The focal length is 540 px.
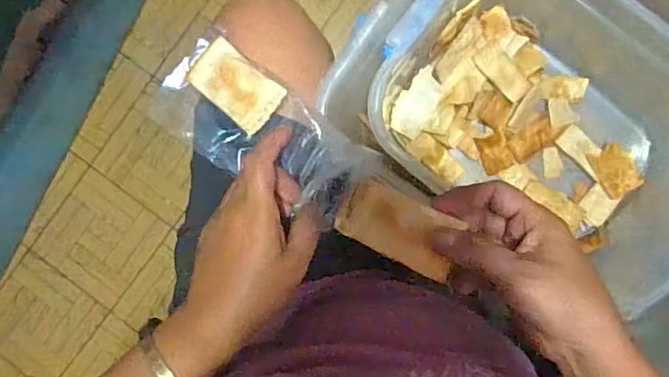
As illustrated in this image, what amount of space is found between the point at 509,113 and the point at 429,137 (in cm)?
9.8

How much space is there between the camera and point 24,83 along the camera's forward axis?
3.307 feet

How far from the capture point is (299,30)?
492 mm

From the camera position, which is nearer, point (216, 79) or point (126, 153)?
point (216, 79)

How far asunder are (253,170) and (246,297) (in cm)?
8.5

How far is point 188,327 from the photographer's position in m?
0.35

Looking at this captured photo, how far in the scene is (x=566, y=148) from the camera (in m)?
0.67

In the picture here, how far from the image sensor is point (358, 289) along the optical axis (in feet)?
1.43

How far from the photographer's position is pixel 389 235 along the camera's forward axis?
37.4 cm

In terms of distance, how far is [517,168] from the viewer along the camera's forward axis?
68.2cm

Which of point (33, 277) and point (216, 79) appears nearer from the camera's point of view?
point (216, 79)

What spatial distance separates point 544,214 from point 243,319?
0.21 metres

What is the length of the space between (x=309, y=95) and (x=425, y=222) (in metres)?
0.16

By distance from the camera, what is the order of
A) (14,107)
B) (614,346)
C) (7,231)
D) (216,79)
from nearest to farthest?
(614,346) < (216,79) < (14,107) < (7,231)

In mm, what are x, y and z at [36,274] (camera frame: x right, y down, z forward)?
(-597, 172, 1078)

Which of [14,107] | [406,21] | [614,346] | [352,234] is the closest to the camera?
[614,346]

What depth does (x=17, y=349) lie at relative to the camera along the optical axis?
109.5 centimetres

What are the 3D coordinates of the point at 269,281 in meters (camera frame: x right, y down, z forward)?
(-0.044, 0.063, 0.365)

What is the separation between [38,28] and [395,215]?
887mm

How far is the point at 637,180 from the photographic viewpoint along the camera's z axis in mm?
653

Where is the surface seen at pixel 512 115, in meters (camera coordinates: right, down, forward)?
(0.212, -0.087, 0.650)

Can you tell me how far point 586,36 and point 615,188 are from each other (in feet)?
0.61

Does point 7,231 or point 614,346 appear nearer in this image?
point 614,346
